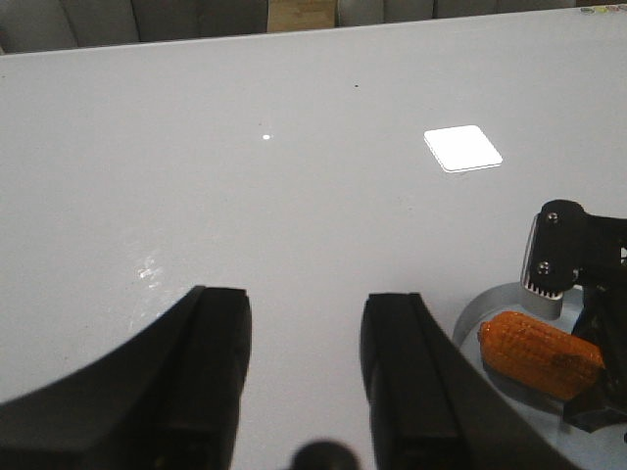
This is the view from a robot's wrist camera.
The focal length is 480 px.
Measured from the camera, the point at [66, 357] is 390 mm away.
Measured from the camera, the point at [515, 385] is 381 mm away.
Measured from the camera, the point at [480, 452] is 66 mm away.
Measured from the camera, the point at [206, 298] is 109 mm away.
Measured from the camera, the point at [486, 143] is 609 mm away.
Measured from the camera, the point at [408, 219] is 510 mm away.
